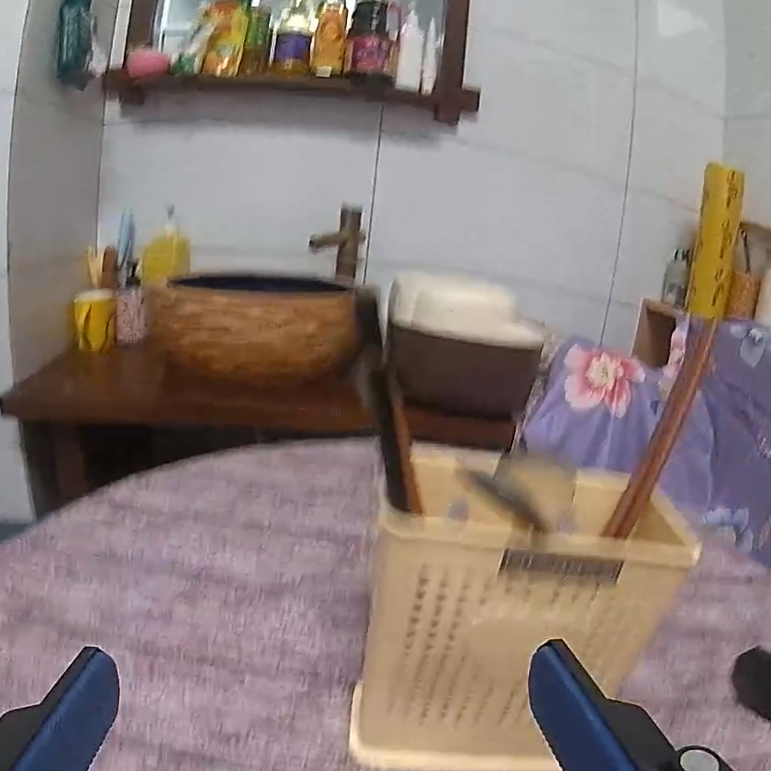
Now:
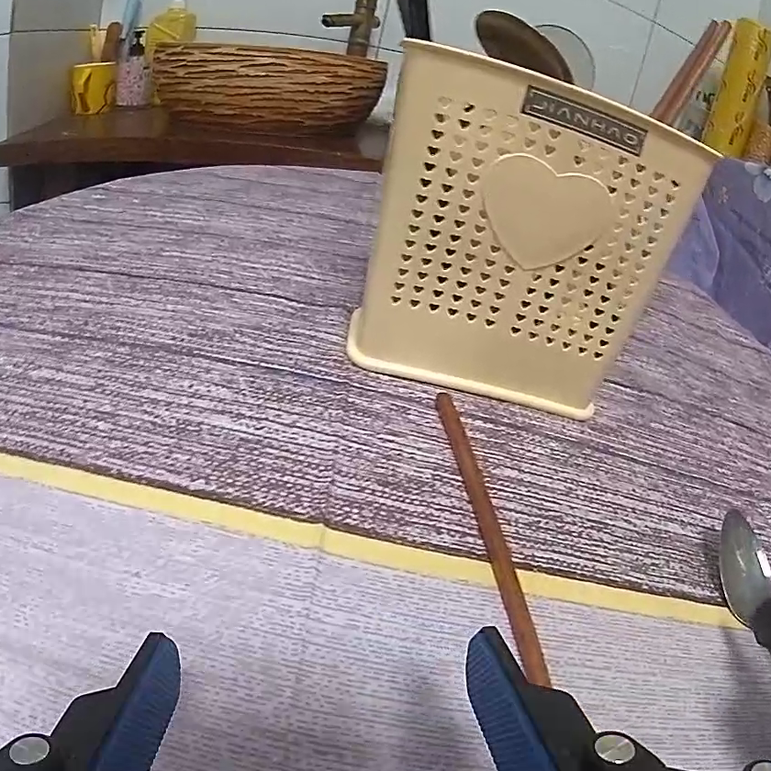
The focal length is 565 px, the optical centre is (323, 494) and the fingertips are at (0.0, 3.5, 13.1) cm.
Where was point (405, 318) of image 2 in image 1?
[397, 727]
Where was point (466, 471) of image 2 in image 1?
out of view
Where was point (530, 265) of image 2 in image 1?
[510, 682]
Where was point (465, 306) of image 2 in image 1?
[452, 714]
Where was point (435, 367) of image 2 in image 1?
[428, 753]
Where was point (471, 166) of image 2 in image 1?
[453, 616]
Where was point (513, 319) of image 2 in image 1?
[498, 714]
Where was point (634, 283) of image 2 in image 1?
[615, 653]
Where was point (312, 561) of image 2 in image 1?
out of view
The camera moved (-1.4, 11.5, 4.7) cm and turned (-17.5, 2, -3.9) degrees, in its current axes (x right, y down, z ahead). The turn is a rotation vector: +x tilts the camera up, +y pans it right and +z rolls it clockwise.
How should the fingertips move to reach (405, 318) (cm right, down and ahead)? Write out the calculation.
Match in image 1: (397, 727)
Lens distortion: too large to triangulate
Depth by eye ≈ 24.7 cm
Right of the camera ≈ 3.7 cm
Down from the camera ≈ -8.1 cm
Offset = (right, down, depth) − fingertips = (3.7, -8.1, 24.7) − (0.0, 3.5, 13.1) = (3.7, -11.6, 11.6) cm
Is that point where the fingertips would close? no
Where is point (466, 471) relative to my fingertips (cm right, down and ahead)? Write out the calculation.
Match in image 1: out of view, so can't triangulate
Depth by eye ≈ 21.9 cm
Right of the camera = (x − centre x) × depth / focal length = (466 − 323) × 21.9 / 565 = 5.5 cm
Down from the camera = (y − centre y) × depth / focal length = (471 − 494) × 21.9 / 565 = -0.9 cm
Offset = (right, down, depth) − fingertips = (5.5, -0.9, 21.9) − (0.0, 3.5, 13.1) = (5.5, -4.4, 8.8) cm
Is that point where the fingertips would close? no
